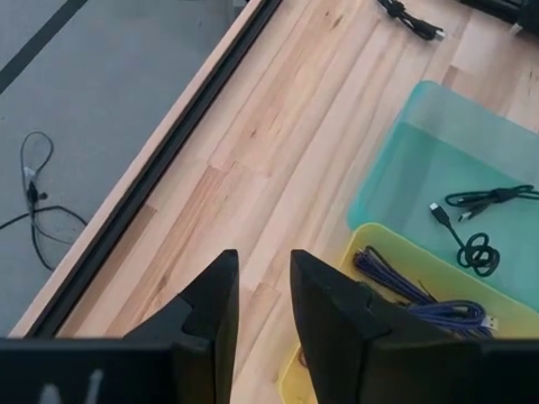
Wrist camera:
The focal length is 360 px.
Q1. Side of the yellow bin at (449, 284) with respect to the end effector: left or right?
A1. For the yellow bin at (449, 284), it's right.

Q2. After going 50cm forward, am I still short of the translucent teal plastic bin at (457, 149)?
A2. No

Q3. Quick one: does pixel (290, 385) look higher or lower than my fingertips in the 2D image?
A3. In the 2D image, pixel (290, 385) appears lower than the fingertips.

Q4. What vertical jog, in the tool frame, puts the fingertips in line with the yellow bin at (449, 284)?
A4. Move the gripper 14.2cm down.

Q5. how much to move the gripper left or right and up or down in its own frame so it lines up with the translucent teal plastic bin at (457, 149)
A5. The gripper should go 27.0cm right and 3.4cm down.

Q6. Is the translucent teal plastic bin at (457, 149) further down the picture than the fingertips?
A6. No.

